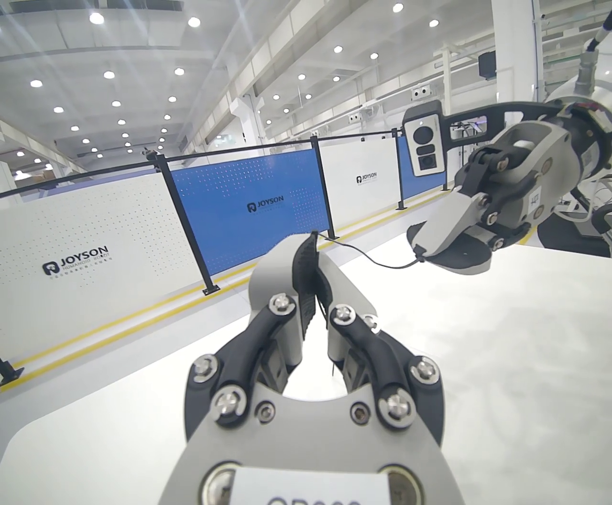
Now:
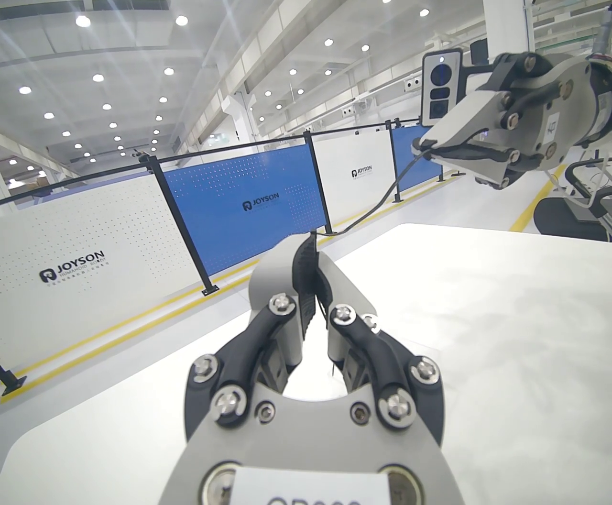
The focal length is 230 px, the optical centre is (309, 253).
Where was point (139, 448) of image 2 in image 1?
[139, 446]
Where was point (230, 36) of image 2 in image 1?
[241, 39]
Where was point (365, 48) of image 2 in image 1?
[374, 56]
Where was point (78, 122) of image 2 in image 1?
[87, 117]
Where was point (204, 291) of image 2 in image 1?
[205, 291]
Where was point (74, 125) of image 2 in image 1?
[83, 120]
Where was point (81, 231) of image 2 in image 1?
[86, 226]
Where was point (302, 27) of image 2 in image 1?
[313, 33]
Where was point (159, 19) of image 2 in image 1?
[172, 20]
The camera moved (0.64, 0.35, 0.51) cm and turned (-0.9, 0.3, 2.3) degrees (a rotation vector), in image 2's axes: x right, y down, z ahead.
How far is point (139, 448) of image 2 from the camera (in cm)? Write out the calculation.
Match in image 1: (139, 446)
Lens distortion: too large to triangulate
Estimated depth ≈ 25.0 cm
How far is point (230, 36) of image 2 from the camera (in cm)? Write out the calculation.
Match in image 1: (241, 39)
Lens distortion: too large to triangulate
Estimated depth ≈ 372.3 cm
